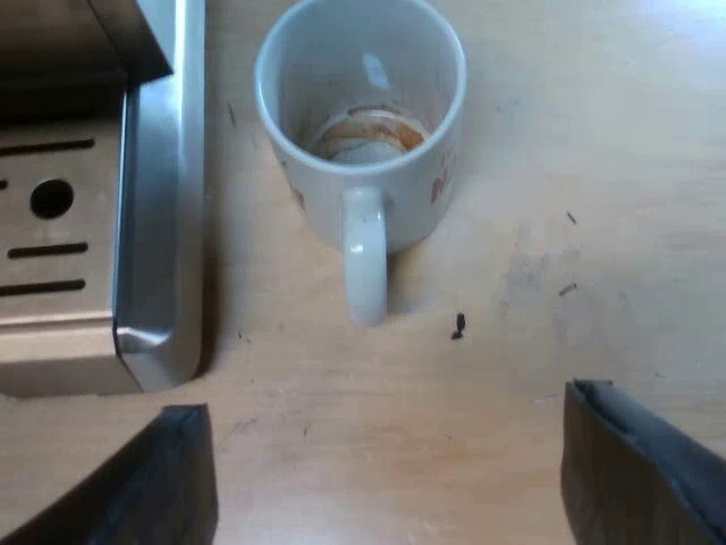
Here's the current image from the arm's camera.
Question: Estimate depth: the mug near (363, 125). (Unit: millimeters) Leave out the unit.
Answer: 358

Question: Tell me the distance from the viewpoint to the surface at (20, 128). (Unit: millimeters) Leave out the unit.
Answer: 308

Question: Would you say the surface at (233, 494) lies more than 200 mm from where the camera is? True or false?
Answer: true

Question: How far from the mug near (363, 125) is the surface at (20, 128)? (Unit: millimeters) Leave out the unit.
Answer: 159

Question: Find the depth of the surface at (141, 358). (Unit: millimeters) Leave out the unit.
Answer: 287

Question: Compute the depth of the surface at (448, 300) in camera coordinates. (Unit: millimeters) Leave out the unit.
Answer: 336

